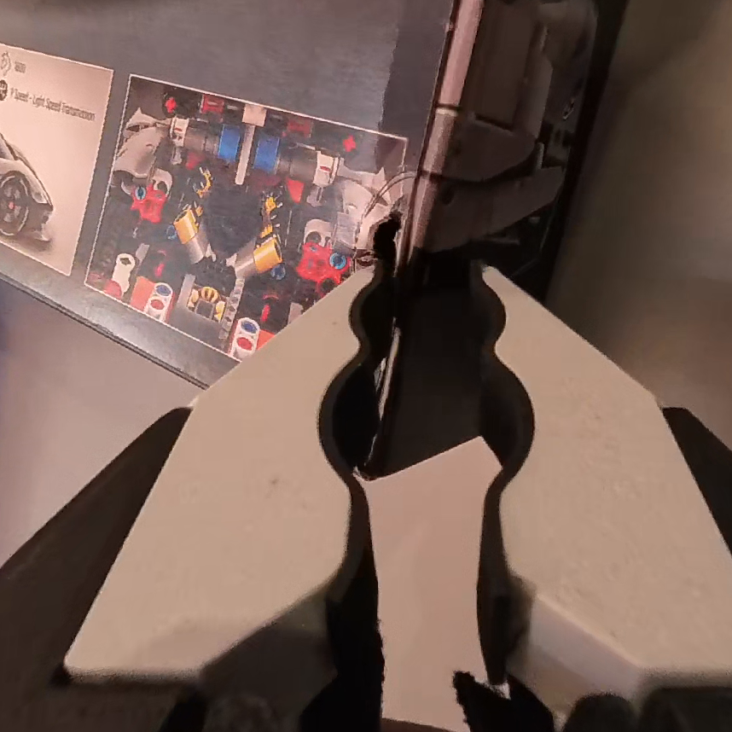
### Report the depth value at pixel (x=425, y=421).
15.6 centimeters

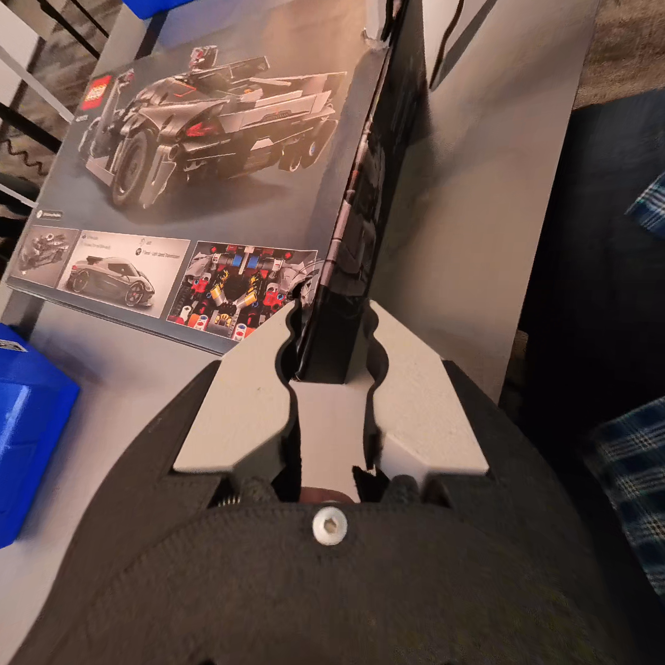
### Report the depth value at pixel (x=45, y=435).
29.8 centimeters

